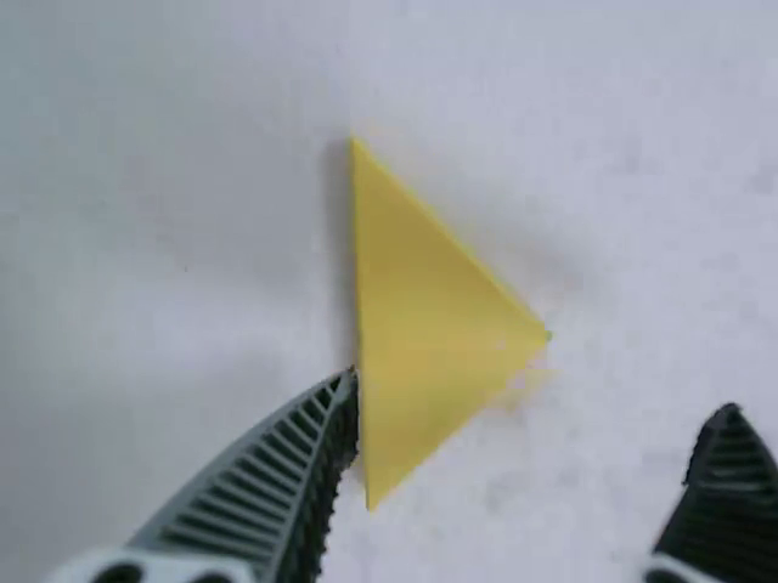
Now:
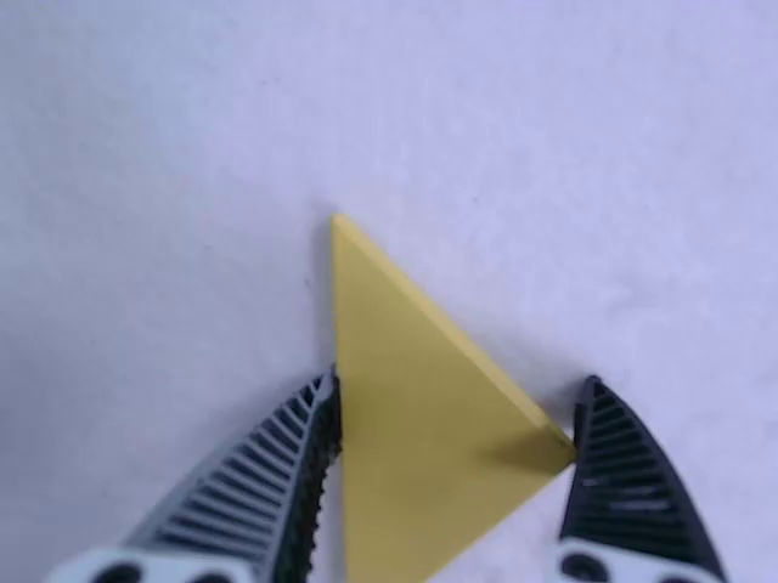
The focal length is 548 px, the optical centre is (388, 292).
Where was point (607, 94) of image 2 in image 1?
out of view
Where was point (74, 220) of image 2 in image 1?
out of view
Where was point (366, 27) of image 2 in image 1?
out of view
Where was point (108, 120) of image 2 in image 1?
out of view
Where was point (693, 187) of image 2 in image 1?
[657, 83]
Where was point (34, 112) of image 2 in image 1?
out of view
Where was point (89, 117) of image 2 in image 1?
out of view
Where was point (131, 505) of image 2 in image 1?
[134, 248]
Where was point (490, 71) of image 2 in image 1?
out of view
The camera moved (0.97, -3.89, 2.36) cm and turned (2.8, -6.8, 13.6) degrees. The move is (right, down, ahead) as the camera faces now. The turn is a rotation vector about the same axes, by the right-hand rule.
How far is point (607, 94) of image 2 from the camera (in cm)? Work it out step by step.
In image 1: out of view, so can't triangulate
Depth by eye ≈ 9.8 cm
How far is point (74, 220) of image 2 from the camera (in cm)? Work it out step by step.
In image 1: out of view, so can't triangulate
Depth by eye ≈ 11.1 cm
